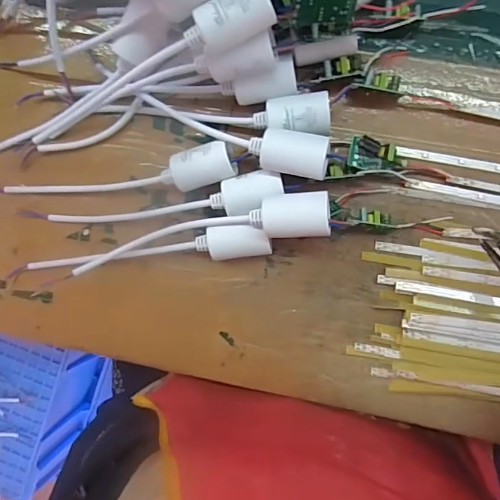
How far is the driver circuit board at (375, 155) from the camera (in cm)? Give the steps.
Opposite edges: (347, 157), (402, 158)
True size ≈ 3.8 cm
Size in pixels = √((402 - 347)² + (158 - 157)²) = 55 px
Focal length ≈ 430 px
Depth = focal length · true size / size in pixels = 430 · 3.8 / 55 = 29.7 cm
